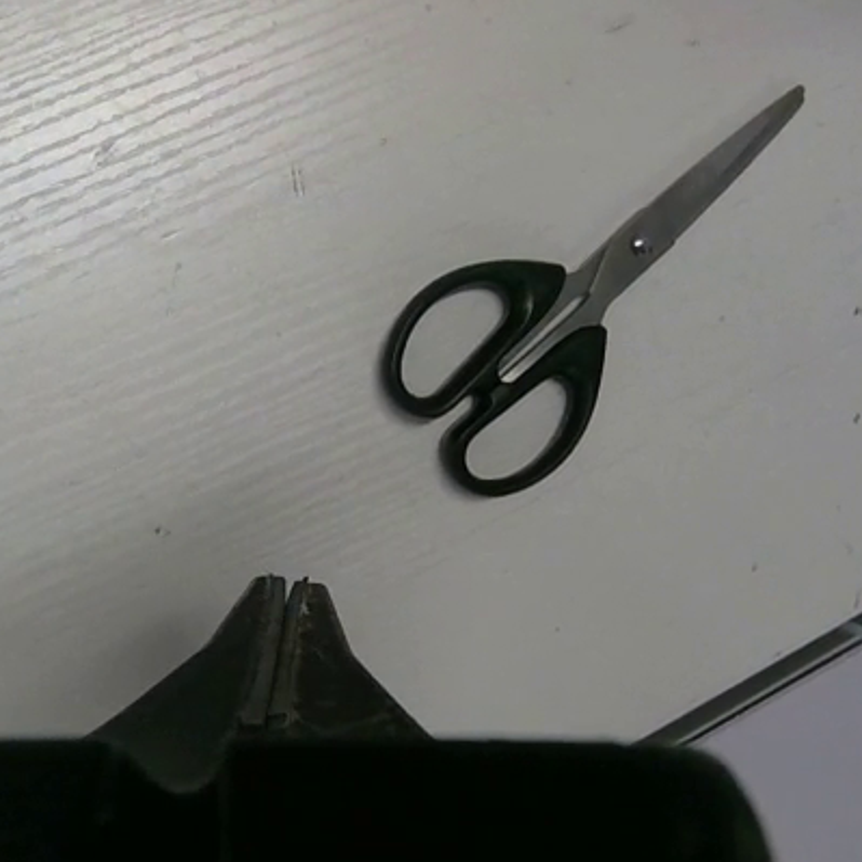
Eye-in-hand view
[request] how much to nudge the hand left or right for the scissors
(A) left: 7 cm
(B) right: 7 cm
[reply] B
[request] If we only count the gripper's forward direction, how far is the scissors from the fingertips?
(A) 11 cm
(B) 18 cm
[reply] A
